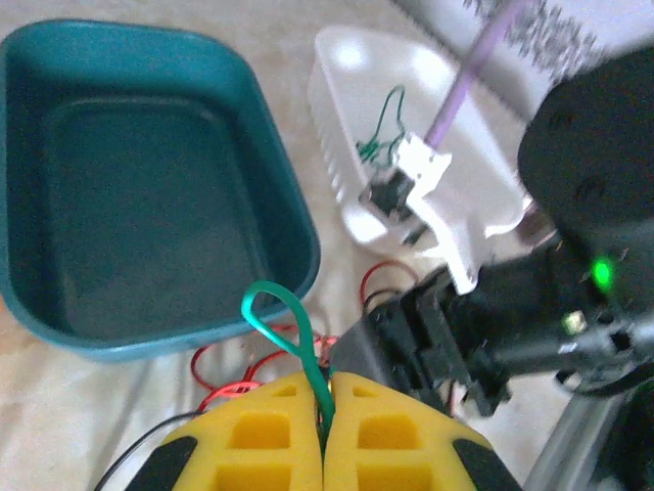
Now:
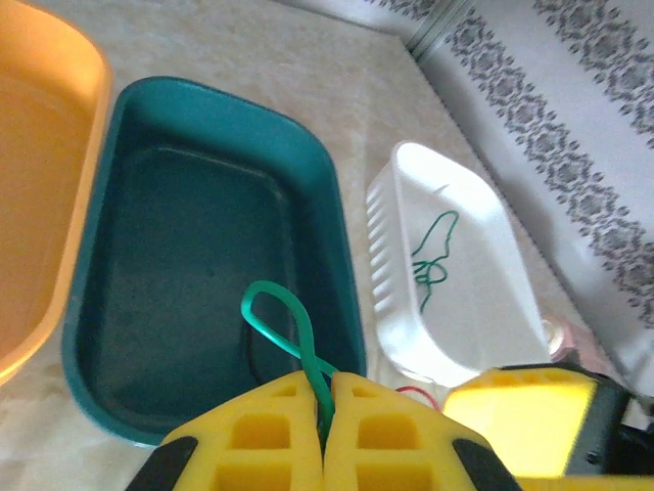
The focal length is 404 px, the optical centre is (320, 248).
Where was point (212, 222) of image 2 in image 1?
[148, 160]
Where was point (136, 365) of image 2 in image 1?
[104, 302]
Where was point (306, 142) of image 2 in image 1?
[216, 53]
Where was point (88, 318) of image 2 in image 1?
[40, 269]
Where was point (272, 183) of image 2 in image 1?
[202, 109]
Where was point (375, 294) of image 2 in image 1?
[334, 187]
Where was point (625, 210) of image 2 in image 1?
[592, 36]
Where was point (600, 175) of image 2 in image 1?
[558, 8]
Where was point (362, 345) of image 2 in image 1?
[310, 225]
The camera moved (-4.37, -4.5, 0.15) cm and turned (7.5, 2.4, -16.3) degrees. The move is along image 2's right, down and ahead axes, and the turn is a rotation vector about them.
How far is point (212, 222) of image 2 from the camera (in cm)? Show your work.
Same point in image 1: (148, 160)
Lens distortion: small
Corrected for the turn = (148, 160) rotated by (-7.5, -2.4, 16.3) degrees = (157, 166)
Shift in y = 166 - 222 = -56 px
Pixels from centre = 166 - 248 = -82 px
Depth = (focal length * move down - pixels from centre * move ahead) / shift = (404 * (-4.5) - (-82) * 0.15) / (-56) = (-1818 - (-12.3)) / (-56) = -1805.7 / (-56) = 32.2 cm
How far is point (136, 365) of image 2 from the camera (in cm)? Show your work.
Same point in image 1: (104, 302)
Lens distortion: small
Corrected for the turn = (104, 302) rotated by (-7.5, -2.4, 16.3) degrees = (64, 290)
Shift in y = 290 - 365 = -75 px
Pixels from centre = 290 - 248 = 42 px
Depth = (focal length * move down - pixels from centre * move ahead) / shift = (404 * (-4.5) - 42 * 0.15) / (-75) = (-1818 - 6.3) / (-75) = -1824.3 / (-75) = 24.3 cm
